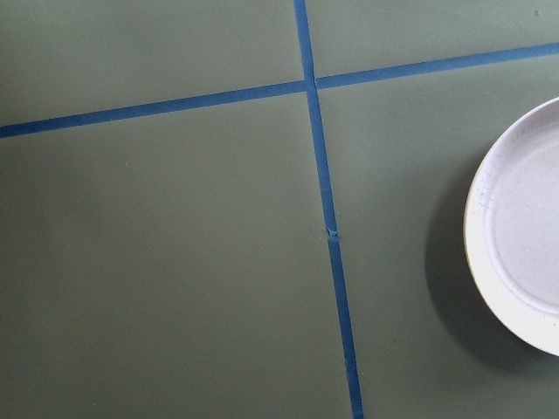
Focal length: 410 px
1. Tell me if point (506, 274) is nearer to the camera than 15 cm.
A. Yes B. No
B
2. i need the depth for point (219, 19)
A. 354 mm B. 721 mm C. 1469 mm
A
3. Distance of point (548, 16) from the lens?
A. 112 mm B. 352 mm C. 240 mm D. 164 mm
B
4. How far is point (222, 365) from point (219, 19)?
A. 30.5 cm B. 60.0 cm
A
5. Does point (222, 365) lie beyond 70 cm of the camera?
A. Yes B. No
B
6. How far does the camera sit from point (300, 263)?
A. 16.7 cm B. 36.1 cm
B
